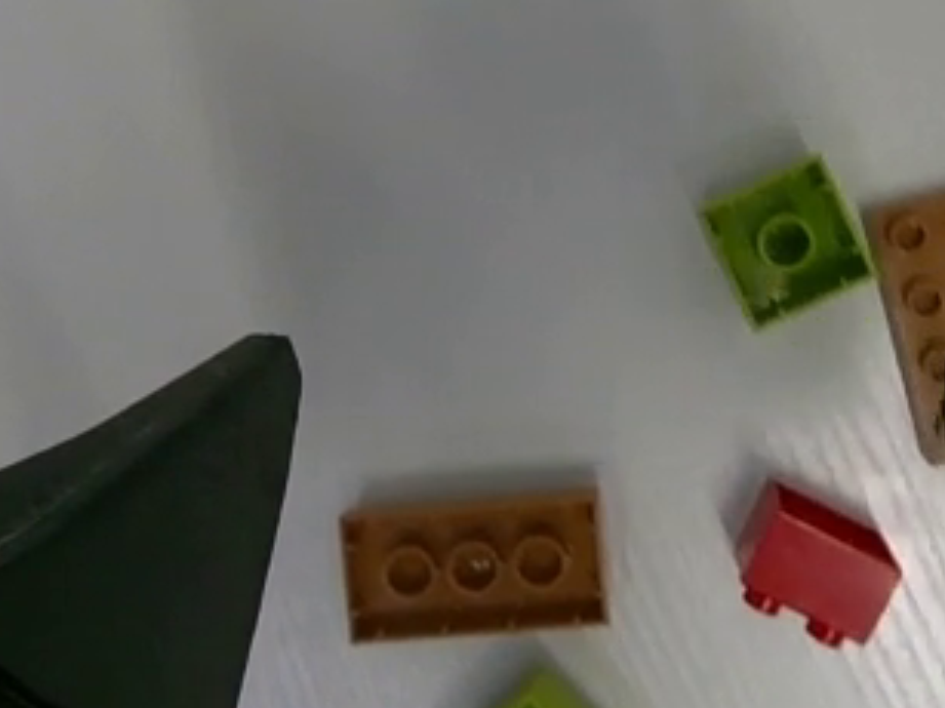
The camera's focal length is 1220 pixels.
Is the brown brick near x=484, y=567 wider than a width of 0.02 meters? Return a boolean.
True
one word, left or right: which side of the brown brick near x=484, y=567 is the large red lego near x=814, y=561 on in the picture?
Right
